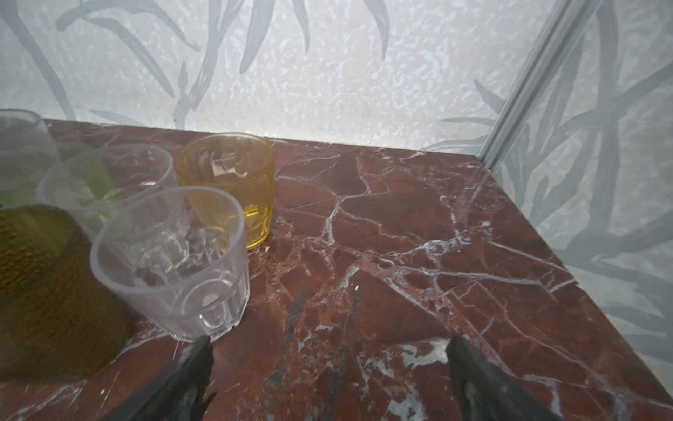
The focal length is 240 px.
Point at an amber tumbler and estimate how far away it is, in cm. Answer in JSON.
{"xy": [64, 319], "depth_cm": 13.6}
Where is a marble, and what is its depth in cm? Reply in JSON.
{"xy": [403, 258], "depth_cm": 26.3}
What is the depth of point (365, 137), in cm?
46.6
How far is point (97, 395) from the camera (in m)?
0.162
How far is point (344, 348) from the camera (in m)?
0.193
